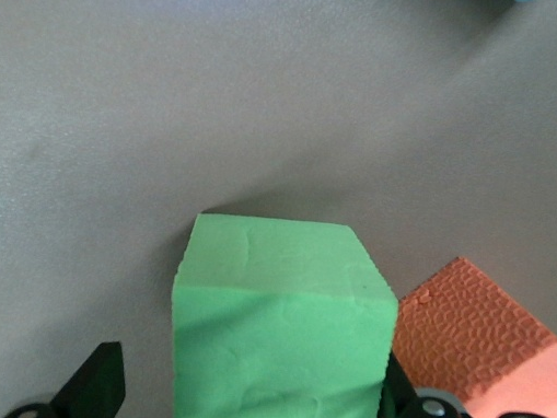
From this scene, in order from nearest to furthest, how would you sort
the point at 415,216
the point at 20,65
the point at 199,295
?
the point at 199,295 → the point at 20,65 → the point at 415,216

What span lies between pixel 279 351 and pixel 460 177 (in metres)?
0.102

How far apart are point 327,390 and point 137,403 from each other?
0.113 metres

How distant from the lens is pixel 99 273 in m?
0.169

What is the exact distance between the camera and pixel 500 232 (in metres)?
0.175

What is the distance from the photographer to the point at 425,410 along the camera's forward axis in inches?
4.19

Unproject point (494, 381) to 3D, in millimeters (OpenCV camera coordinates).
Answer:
(64, 51, 127)

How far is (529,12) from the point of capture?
0.148m

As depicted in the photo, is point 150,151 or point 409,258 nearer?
point 150,151

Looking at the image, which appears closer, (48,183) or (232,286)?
(232,286)

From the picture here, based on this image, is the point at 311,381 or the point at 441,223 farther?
the point at 441,223

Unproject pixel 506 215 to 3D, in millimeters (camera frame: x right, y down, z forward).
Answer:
(92, 2, 172)

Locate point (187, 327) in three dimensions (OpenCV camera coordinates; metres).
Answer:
(-0.023, 0.030, 0.109)

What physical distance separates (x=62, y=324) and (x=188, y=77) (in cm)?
11.4

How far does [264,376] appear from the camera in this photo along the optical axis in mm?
113

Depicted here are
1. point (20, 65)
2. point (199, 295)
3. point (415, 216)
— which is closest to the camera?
point (199, 295)

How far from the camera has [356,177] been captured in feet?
0.536

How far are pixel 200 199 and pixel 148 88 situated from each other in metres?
0.045

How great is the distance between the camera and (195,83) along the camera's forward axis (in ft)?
0.489

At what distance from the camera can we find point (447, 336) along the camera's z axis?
0.494ft

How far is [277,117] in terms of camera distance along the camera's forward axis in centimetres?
15.4

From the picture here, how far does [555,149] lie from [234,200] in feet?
0.415

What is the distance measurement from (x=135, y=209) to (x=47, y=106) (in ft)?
0.157
